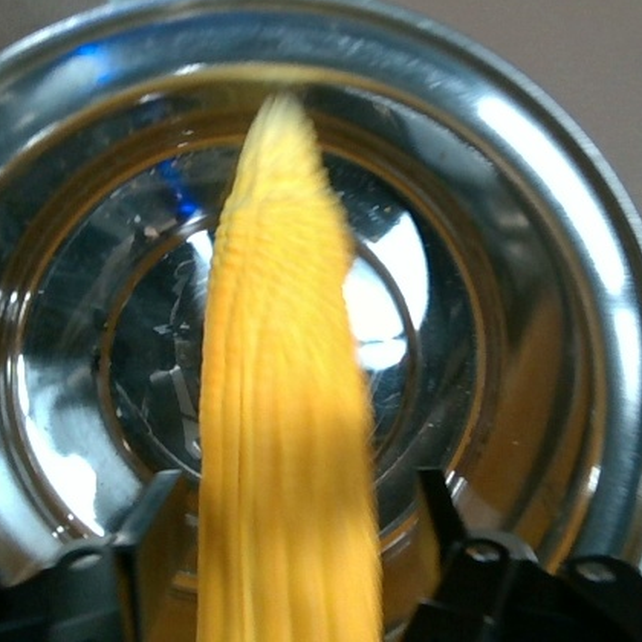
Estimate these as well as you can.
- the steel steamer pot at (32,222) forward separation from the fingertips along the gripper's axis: 3.5 cm
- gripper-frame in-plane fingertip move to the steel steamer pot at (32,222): Left 8.8 cm, up 7.4 cm
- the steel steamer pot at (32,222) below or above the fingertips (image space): Above
